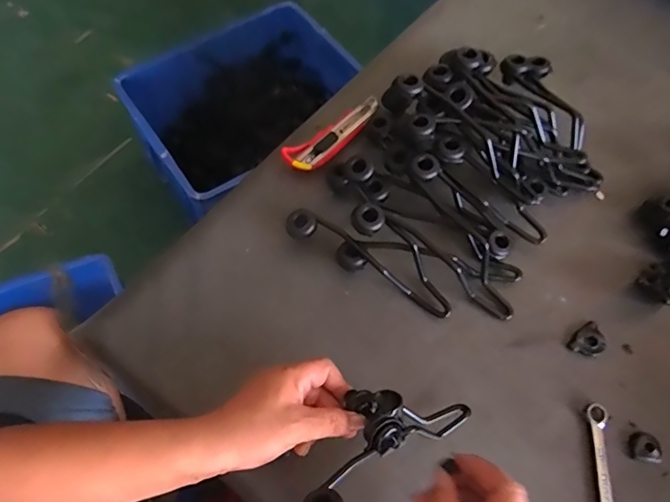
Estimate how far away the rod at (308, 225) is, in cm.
50.5
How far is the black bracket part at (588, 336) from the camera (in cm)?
48.5
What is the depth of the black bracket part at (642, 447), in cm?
44.2
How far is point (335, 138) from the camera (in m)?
0.578
